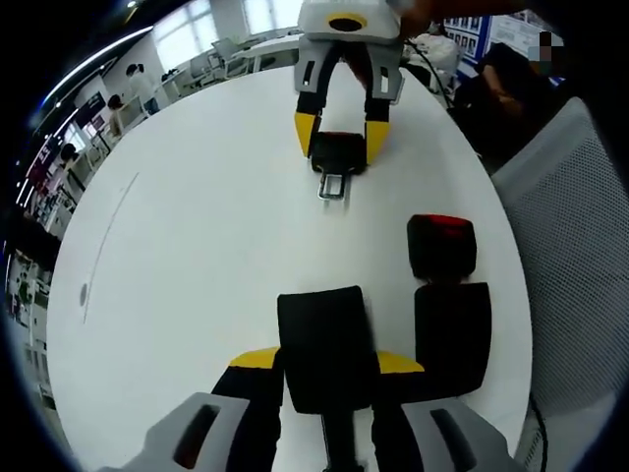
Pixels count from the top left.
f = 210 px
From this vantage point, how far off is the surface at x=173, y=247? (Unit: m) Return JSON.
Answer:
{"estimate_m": 0.176}
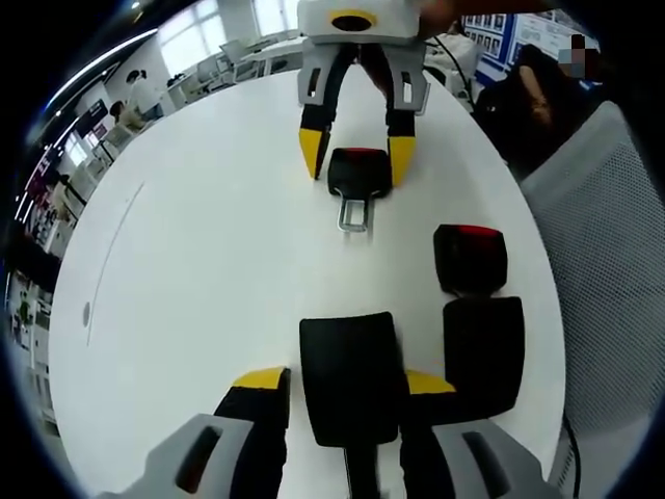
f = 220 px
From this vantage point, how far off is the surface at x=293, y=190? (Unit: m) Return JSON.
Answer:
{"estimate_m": 0.196}
